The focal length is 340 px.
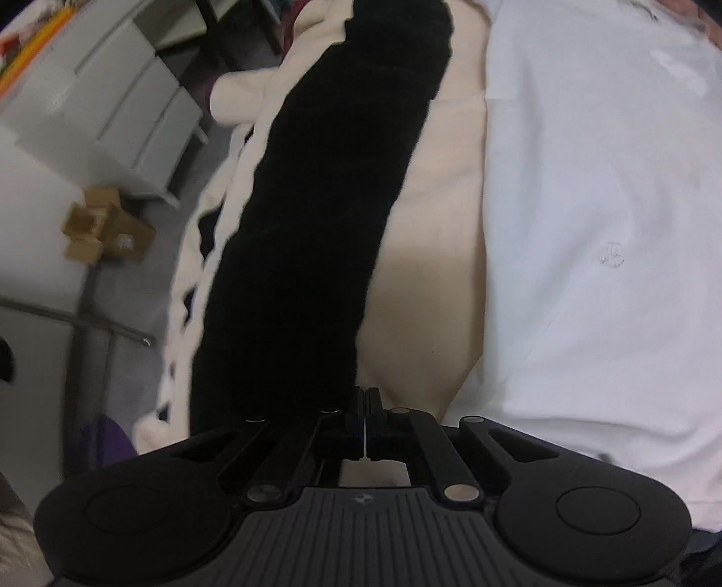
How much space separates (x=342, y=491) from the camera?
0.062 m

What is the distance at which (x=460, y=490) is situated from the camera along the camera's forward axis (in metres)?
0.062

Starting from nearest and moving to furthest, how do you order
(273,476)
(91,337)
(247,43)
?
(273,476)
(91,337)
(247,43)

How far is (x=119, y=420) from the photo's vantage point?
1080 mm

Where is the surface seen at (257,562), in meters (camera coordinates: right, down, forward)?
(-0.017, 0.040, 0.042)

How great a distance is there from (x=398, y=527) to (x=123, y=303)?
150.6cm

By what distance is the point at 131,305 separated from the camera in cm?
114.4

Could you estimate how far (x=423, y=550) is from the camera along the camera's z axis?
0.047m

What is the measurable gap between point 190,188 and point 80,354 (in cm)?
95.1

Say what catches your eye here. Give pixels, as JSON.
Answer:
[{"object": "shirt", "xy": [600, 235]}]

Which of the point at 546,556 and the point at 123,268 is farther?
the point at 123,268

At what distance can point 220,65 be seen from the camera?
4.324ft

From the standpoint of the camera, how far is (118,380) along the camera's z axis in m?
1.111

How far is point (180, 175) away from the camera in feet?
3.975

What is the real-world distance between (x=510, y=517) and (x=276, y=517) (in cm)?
4.4

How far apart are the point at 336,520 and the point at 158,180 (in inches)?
52.51

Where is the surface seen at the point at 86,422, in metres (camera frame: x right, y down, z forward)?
(-1.299, 0.491, 1.112)

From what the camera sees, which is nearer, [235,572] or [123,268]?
[235,572]
